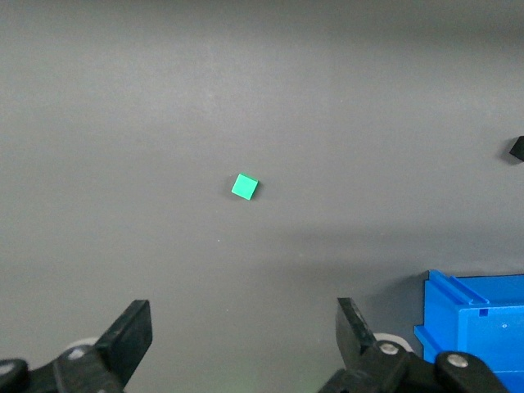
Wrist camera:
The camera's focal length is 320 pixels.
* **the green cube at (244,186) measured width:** 3.5 centimetres
